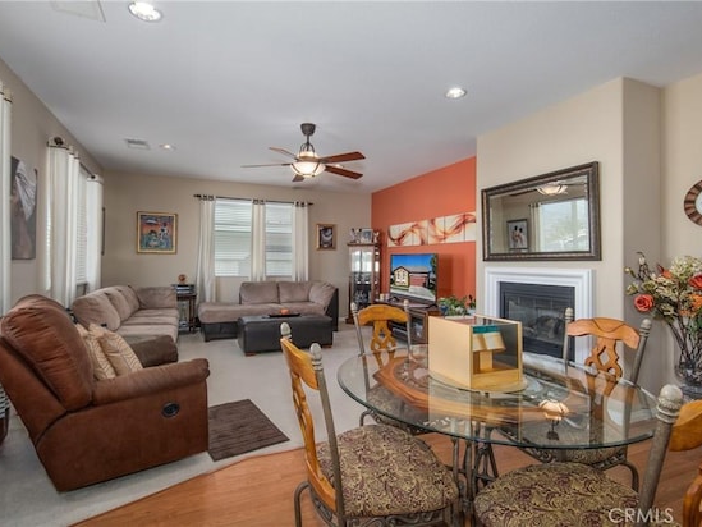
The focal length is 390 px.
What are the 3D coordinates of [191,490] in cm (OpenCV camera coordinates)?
(-85, 121, 212)

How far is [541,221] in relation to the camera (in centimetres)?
350

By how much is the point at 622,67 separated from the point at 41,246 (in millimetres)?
4931

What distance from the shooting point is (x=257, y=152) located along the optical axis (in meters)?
5.10

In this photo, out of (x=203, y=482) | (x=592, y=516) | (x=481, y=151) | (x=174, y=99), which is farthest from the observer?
(x=481, y=151)

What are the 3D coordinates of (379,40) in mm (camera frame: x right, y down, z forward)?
(184, -1421, 2457)

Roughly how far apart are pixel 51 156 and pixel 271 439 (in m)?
3.26

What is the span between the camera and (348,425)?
2.86 meters

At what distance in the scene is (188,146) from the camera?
4914mm

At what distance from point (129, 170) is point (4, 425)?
4706 millimetres

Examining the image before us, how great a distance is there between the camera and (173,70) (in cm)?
296

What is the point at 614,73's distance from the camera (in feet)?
9.14

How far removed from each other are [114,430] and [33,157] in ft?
8.60

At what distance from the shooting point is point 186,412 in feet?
7.56

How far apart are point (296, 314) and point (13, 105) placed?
3.62 metres

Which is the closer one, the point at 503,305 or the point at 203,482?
the point at 203,482

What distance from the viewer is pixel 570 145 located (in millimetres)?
3226

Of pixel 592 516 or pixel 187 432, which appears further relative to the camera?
pixel 187 432

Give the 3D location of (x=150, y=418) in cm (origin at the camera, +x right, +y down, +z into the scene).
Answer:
(-110, 86, 220)

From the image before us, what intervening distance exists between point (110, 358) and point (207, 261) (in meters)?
4.58

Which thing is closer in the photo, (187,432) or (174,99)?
(187,432)

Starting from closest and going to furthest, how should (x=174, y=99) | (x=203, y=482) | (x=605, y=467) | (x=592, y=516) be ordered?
(x=592, y=516), (x=605, y=467), (x=203, y=482), (x=174, y=99)

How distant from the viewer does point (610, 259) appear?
9.57ft
